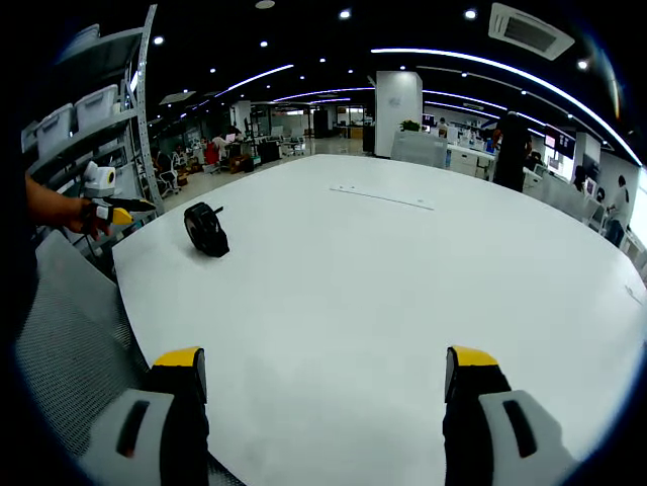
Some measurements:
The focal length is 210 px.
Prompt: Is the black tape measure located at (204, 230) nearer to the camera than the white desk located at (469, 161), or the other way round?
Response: Between the white desk located at (469, 161) and the black tape measure located at (204, 230), the one more in the foreground is the black tape measure.

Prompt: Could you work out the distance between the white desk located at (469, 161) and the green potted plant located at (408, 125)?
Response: As the crow flies, the white desk located at (469, 161) to the green potted plant located at (408, 125) is 131.7 centimeters.

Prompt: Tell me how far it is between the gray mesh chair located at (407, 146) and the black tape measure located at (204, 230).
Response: The segment joining the gray mesh chair located at (407, 146) and the black tape measure located at (204, 230) has a length of 165.9 centimeters.

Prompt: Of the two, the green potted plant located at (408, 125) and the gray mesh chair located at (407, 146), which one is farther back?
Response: Given the green potted plant located at (408, 125) and the gray mesh chair located at (407, 146), the farther one from the lens is the green potted plant.

